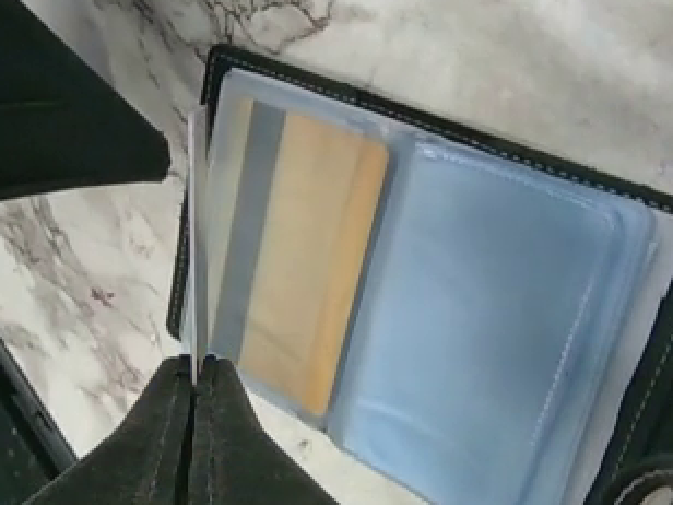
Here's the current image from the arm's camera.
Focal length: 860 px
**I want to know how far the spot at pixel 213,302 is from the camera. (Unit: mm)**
It's about 277mm away.

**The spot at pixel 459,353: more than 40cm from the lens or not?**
no

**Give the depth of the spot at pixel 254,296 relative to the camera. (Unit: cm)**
Maybe 27cm.

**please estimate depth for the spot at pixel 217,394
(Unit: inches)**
Its depth is about 5in.

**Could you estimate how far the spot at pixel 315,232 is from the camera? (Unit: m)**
The spot at pixel 315,232 sits about 0.25m away.

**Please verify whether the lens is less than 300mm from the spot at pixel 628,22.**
yes

